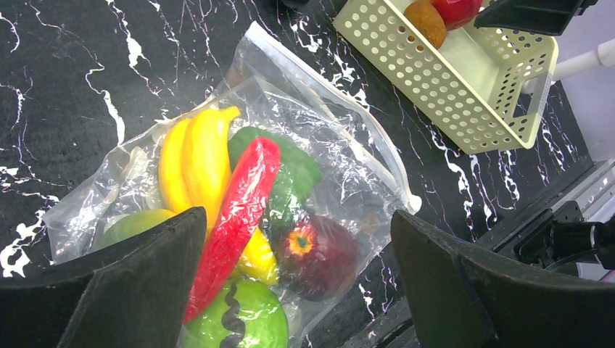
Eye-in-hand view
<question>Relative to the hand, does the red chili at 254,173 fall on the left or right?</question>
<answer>From what I can see, left.</answer>
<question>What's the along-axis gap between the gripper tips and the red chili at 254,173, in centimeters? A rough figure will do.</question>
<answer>Looks like 6 centimeters.</answer>
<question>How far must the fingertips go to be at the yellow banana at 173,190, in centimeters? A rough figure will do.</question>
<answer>13 centimeters from the fingertips.</answer>
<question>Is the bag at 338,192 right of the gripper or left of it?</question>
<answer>Should be right.</answer>
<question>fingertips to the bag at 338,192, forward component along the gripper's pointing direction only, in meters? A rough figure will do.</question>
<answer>0.10 meters from the fingertips.</answer>
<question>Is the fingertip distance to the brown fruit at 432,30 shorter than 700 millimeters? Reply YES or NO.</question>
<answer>YES.</answer>
